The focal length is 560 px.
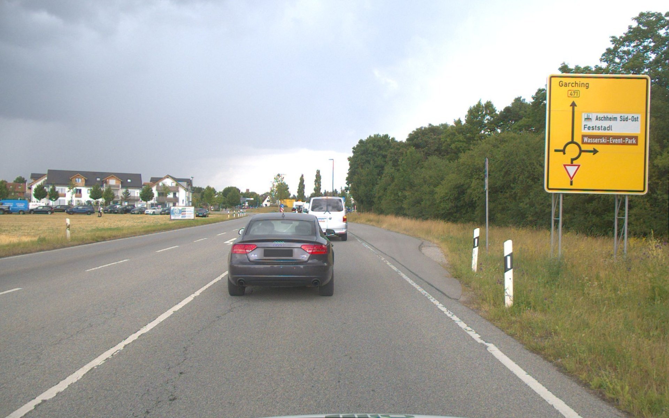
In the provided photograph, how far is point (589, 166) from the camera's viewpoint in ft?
47.5

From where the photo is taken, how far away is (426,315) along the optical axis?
8.00 metres

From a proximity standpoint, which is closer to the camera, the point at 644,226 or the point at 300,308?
the point at 300,308

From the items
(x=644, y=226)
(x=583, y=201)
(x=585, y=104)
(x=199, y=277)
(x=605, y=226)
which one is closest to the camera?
(x=199, y=277)

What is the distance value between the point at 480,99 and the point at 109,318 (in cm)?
5934

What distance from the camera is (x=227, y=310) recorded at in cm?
831

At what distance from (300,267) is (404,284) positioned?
3.27 meters

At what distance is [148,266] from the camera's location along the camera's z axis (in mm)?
14382

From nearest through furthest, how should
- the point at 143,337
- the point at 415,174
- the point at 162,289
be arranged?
the point at 143,337, the point at 162,289, the point at 415,174

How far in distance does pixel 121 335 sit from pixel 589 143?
12.3m

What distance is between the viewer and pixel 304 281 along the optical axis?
28.7 feet

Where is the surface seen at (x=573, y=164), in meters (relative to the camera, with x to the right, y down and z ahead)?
(5.99, -1.01, 14.47)

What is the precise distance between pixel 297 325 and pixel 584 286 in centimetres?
595

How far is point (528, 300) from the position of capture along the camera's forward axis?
28.4ft

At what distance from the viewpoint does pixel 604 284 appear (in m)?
11.5

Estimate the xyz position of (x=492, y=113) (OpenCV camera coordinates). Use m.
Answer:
(16.50, -9.46, 60.84)

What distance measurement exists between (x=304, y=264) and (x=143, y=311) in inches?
96.7

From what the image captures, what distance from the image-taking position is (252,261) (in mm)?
8828

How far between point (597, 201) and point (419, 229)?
12.3m

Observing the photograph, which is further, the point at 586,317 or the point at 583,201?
the point at 583,201

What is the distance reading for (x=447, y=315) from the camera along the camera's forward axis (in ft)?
26.5

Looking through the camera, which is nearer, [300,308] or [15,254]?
[300,308]

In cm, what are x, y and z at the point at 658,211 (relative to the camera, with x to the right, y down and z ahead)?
(1217, 22, 2153)
